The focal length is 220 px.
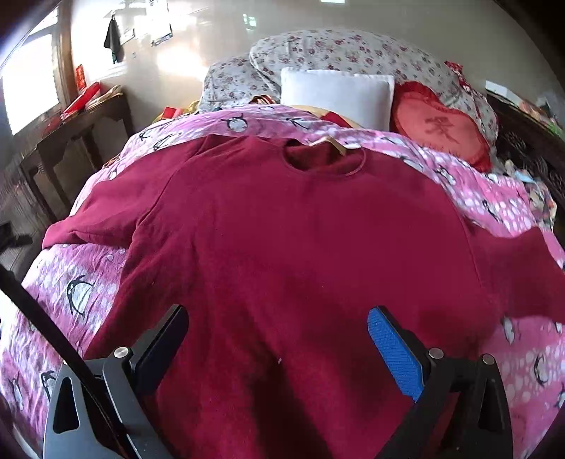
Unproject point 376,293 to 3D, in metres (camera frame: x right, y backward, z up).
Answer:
(0.074, -0.148, -0.038)

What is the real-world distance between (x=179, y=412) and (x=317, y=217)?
192 millimetres

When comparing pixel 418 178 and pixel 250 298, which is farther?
pixel 418 178

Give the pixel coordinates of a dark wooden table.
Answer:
(81,131)

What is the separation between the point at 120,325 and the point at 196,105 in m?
1.400

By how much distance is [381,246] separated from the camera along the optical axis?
0.530 ft

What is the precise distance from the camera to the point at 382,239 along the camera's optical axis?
0.164 metres

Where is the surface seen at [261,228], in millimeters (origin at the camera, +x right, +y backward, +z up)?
(-15, -186, 12)

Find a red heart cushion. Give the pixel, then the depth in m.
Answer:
[441, 124], 0.485 m

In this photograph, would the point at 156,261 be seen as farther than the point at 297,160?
No

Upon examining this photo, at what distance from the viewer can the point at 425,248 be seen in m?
0.152

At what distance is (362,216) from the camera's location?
6.92 inches

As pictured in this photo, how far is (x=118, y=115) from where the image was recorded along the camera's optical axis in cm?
111.2

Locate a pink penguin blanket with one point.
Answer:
[81,282]

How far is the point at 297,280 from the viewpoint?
0.541 ft

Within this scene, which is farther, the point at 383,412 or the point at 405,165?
the point at 405,165

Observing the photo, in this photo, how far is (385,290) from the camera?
0.147m

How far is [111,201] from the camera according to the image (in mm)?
236

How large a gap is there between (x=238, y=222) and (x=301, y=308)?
9.1 centimetres

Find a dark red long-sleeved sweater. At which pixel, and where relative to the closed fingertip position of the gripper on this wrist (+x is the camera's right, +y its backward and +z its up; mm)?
(290, 247), offset (8, -47, 33)

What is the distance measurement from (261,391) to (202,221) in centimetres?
15.5

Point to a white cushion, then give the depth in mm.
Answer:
(335, 92), 549 mm
